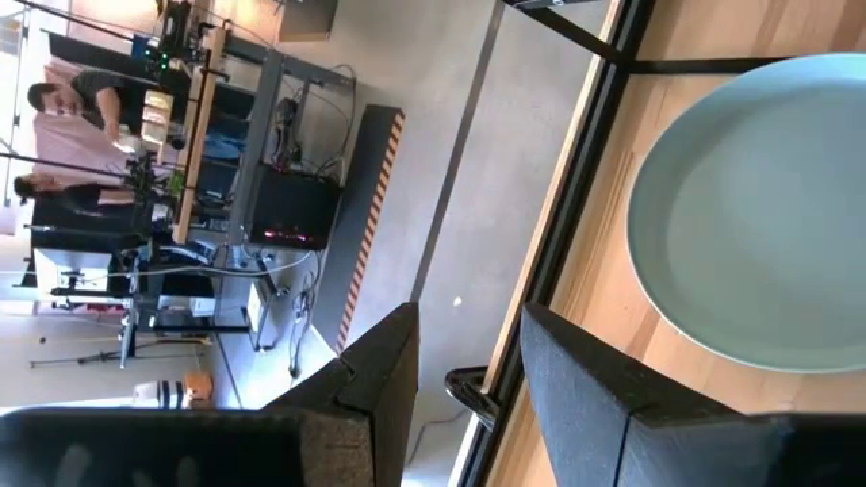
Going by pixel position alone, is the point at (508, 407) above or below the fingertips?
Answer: below
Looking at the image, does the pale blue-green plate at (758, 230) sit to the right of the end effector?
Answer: yes
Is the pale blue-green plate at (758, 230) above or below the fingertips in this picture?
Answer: above
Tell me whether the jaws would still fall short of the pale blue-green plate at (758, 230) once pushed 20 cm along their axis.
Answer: no
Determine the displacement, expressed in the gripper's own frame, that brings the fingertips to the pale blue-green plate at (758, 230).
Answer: right by 19.9 cm, down by 3.1 cm, forward by 17.3 cm
